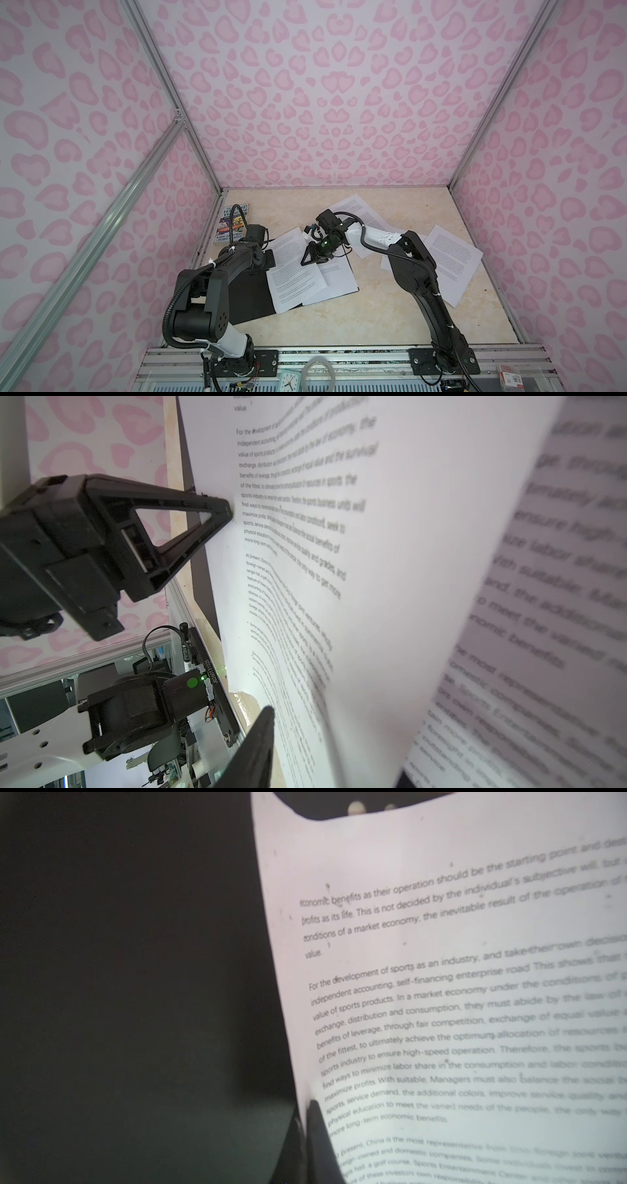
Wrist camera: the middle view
1. Report the point-to-point distance between the sheet @ x=542, y=599 and pixel x=247, y=623.
Options: 31.6 in | 64.9 in | 15.3 in | 7.5 in
7.5 in
2. What's the range from the camera to pixel x=273, y=536?
Options: 5.6 in | 2.9 in
5.6 in
3. closest to cam between pixel x=247, y=623 and the sheet @ x=542, y=599?
Options: the sheet @ x=542, y=599 | pixel x=247, y=623
the sheet @ x=542, y=599
4. What depth does the camera see pixel x=107, y=746 at?
Options: 17.8 in | 10.2 in | 5.9 in | 3.4 in
10.2 in
